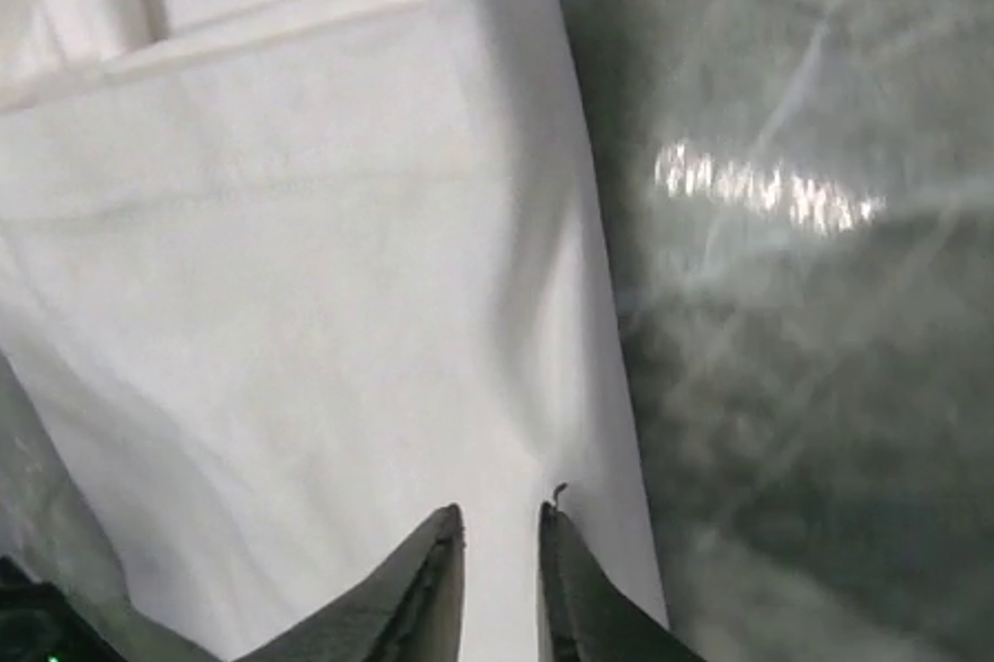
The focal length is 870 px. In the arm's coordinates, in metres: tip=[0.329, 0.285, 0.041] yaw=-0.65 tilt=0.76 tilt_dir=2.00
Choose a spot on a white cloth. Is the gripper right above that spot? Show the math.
White cloth: pixel (277, 255)
Spot straight below the gripper: (551, 494)
Gap right in the image ≈ -0.069 m
Gap up in the image ≈ 0.031 m
Image right, in the arm's axes = (cos(yaw), sin(yaw)) = (cos(-0.65), sin(-0.65)) = (0.796, -0.605)
Image up, in the arm's axes = (-sin(yaw), cos(yaw)) = (0.605, 0.796)
Move = gap right · image right + gap up · image up = -0.069 · (0.796, -0.605) + 0.031 · (0.605, 0.796) = (-0.036, 0.066) m
Target = tip + move = (0.329, 0.285) + (-0.036, 0.066) = (0.293, 0.351) m
Length of the move = √((-0.036)² + 0.066²) = 0.075 m
Lined up (within 0.02 m)? 0.075 ≥ 0.02, so no
